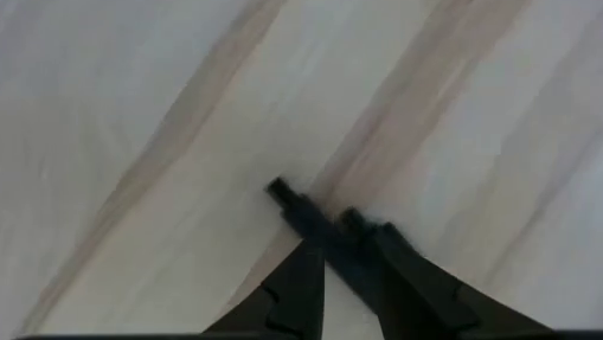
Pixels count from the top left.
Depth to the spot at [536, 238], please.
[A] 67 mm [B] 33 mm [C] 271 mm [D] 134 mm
D
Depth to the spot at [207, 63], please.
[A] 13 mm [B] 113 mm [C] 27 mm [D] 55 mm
B
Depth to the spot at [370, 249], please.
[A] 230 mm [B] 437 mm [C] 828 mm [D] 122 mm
D
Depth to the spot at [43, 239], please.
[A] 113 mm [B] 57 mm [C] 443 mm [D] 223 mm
A
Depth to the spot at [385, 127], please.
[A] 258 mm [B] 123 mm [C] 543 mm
B
